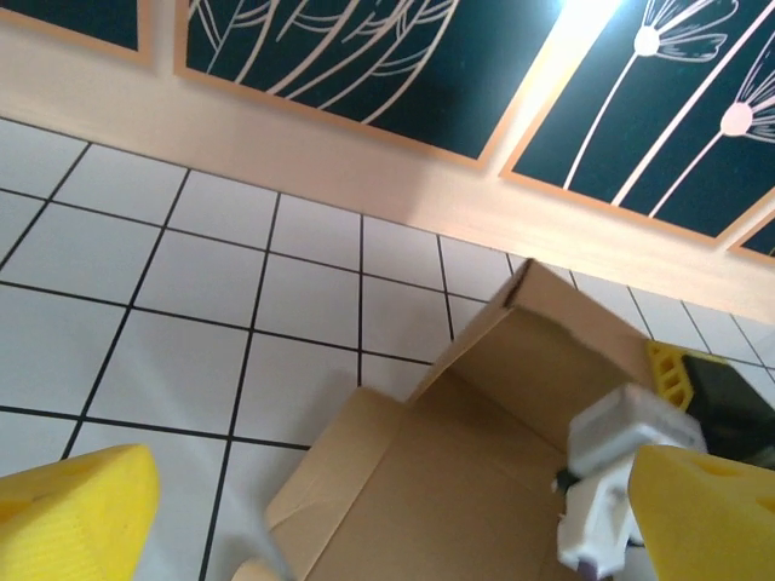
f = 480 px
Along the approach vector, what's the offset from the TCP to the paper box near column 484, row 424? Roughly 10.6 inches.
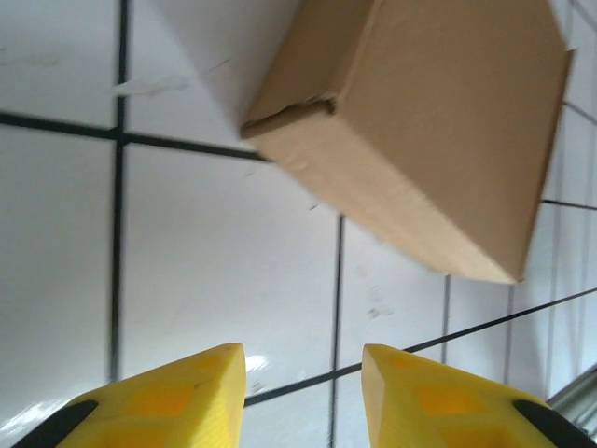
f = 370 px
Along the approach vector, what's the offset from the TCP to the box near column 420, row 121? Roughly 2.7 inches.
